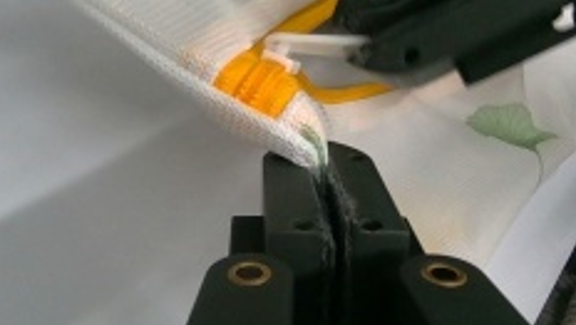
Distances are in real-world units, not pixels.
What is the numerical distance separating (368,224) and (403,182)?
124 millimetres

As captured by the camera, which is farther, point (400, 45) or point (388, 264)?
point (400, 45)

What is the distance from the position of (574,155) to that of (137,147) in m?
0.223

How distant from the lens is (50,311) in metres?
0.129

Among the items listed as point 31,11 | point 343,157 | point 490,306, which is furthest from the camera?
point 31,11

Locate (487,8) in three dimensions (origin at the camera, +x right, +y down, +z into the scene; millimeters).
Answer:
(40, -31, 109)

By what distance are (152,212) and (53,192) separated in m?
0.027

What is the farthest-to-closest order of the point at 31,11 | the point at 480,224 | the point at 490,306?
the point at 480,224, the point at 31,11, the point at 490,306

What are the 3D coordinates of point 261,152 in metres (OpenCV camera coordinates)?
(-0.008, -0.003, 0.174)

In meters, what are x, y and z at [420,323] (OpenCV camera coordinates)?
(0.016, 0.019, 0.066)

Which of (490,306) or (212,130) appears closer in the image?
(490,306)

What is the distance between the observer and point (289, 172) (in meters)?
0.101

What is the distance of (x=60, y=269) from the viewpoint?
0.133 meters

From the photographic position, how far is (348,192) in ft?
0.300

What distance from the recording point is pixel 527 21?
0.349 feet

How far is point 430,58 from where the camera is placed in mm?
111

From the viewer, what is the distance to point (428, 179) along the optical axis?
0.695ft

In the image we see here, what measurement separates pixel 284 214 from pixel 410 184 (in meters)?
0.129

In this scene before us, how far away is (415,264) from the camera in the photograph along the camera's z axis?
76 millimetres

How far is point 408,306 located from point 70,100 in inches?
4.58

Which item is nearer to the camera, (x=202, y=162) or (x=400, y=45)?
(x=400, y=45)

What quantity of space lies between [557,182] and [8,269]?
9.27 inches

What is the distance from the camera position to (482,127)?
24.2 cm
